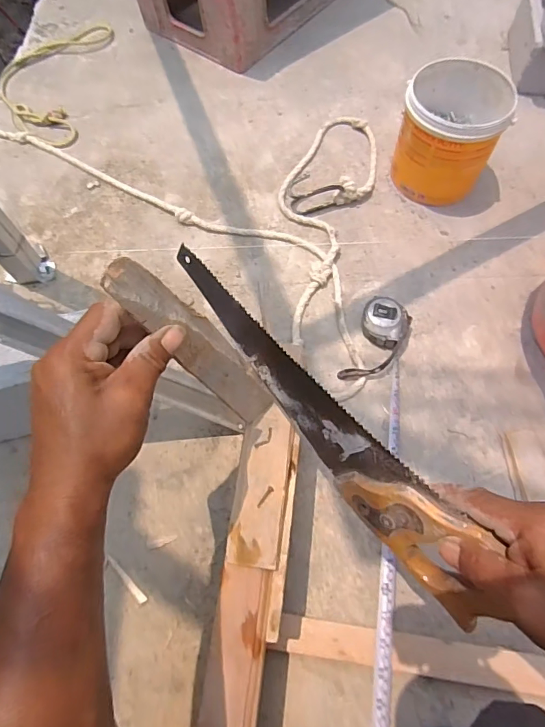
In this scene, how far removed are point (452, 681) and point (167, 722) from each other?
30.2 cm

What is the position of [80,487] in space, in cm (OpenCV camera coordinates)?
(-10.5, 6.7, 26.0)

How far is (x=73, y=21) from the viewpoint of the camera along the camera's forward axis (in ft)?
3.36

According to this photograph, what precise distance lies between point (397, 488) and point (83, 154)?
2.689 ft

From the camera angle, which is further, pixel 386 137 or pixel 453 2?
pixel 453 2

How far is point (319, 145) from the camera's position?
0.81 metres

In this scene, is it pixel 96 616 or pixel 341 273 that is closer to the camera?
pixel 96 616

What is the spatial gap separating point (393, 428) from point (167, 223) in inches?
19.30

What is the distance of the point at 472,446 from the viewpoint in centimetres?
60.3

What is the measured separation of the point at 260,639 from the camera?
1.440 feet

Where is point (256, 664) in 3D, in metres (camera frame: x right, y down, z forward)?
(-0.014, 0.261, 0.433)

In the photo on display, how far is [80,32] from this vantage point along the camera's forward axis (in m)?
1.00

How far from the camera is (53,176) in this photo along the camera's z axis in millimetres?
820

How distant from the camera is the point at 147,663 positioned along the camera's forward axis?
53.9 cm

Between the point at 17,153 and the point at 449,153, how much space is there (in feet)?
2.59

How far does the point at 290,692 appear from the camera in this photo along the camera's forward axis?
52.7 cm

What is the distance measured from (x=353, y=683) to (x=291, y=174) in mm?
723

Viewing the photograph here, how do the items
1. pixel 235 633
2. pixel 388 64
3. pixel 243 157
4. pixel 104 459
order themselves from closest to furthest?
1. pixel 104 459
2. pixel 235 633
3. pixel 243 157
4. pixel 388 64

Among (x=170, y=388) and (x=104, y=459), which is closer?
(x=104, y=459)

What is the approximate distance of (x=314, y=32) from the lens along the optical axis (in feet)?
3.08

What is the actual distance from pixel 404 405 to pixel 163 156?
0.62 metres

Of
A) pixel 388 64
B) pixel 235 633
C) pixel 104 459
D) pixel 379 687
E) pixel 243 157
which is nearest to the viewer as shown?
pixel 104 459

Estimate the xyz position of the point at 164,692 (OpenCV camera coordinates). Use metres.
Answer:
(-0.115, 0.348, 0.532)
